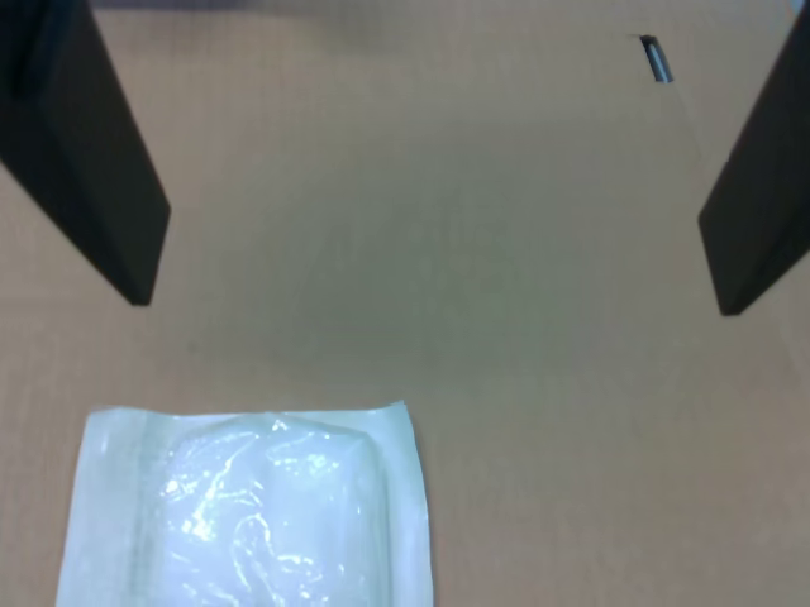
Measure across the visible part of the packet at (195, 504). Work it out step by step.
Actual size ≈ 8.9 cm
Opposite edges: (71, 504), (425, 504)
Size in pixels = 425 - 71 = 354 px
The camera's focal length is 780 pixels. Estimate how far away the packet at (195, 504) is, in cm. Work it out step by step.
Depth = focal length · actual size / size in pixels = 780 · 8.9 / 354 = 19.6 cm
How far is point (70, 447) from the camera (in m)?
0.21
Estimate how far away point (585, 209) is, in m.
0.27
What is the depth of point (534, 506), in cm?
21.4
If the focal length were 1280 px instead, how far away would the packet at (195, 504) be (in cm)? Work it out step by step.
Depth = focal length · actual size / size in pixels = 1280 · 8.9 / 354 = 32.2 cm
